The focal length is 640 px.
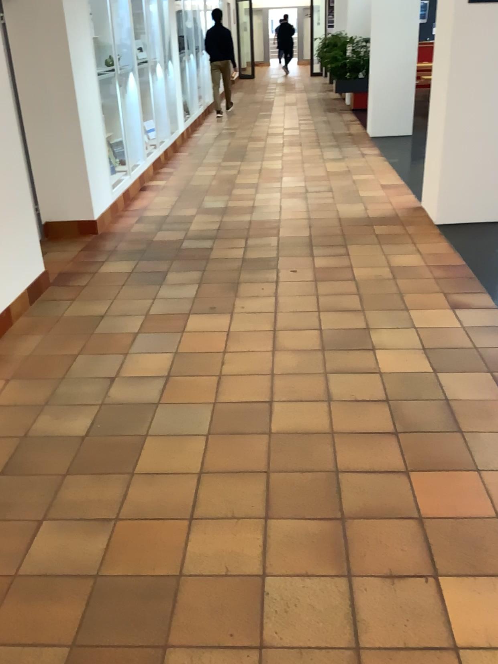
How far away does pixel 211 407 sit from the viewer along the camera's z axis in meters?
2.81

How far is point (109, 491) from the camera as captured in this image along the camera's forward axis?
231 cm

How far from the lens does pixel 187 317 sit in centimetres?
371

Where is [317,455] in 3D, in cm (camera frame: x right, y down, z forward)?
(26, 47, 246)

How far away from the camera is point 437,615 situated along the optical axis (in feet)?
5.76

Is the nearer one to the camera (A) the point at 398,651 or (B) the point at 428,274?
(A) the point at 398,651

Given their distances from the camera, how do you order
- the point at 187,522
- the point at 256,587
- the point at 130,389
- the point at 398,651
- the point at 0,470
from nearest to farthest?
the point at 398,651
the point at 256,587
the point at 187,522
the point at 0,470
the point at 130,389

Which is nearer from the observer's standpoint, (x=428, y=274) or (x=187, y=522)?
(x=187, y=522)

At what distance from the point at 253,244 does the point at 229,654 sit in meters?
3.49

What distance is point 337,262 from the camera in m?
4.43

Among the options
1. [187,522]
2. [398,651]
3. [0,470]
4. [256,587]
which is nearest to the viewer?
[398,651]

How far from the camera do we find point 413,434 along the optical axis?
8.37 feet

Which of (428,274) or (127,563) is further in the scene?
(428,274)

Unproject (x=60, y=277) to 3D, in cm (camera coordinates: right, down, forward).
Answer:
(-128, -37, 441)

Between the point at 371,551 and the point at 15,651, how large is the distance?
1.04 m

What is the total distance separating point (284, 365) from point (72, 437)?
1.05 metres

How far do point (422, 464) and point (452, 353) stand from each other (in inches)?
37.6

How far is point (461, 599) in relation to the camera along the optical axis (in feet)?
5.89

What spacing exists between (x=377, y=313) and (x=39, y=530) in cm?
220

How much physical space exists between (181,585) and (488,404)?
5.04ft

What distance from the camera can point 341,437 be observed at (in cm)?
256

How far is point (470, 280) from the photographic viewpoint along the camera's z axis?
4.09 meters

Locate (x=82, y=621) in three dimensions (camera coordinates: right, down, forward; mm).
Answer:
(-462, 800, 1790)
